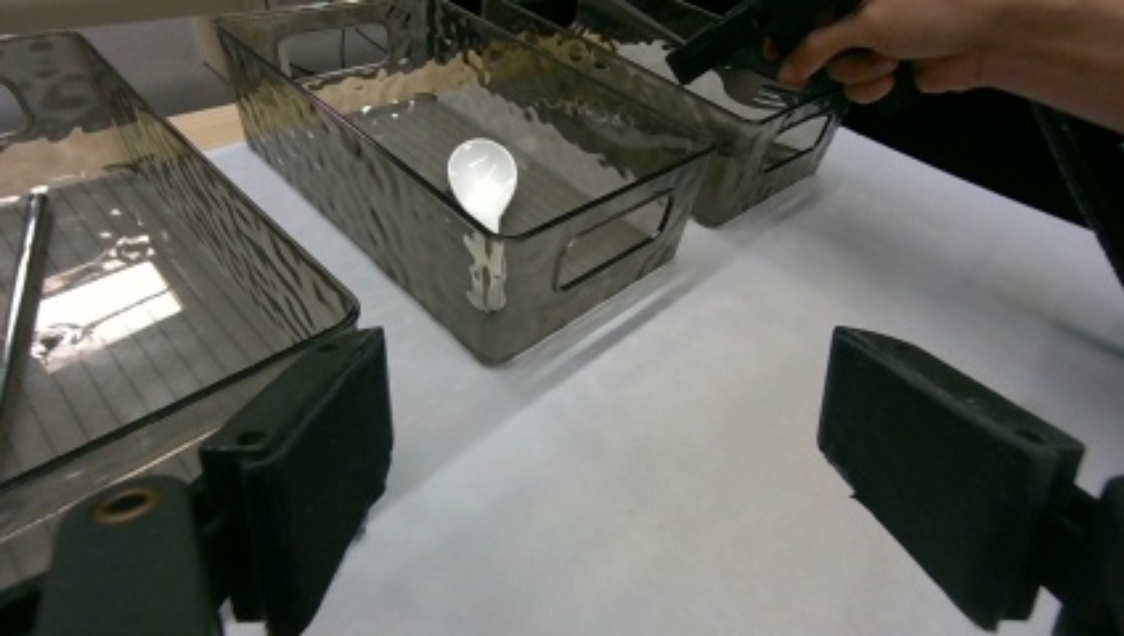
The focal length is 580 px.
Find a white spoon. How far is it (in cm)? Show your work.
Pixel: (481, 178)
Edges: (445, 167), (511, 193)
Size in pixels = √((511 - 445)² + (193 - 167)²) = 71 px
Physical size ≈ 4.4 cm
Distance = focal length × physical size / size in pixels = 580 × 4.4 / 71 = 35.9 cm
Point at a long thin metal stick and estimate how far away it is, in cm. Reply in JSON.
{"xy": [25, 282], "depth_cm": 26.5}
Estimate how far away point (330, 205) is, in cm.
31.9
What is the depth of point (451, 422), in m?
0.246
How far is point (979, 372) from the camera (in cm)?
31.6
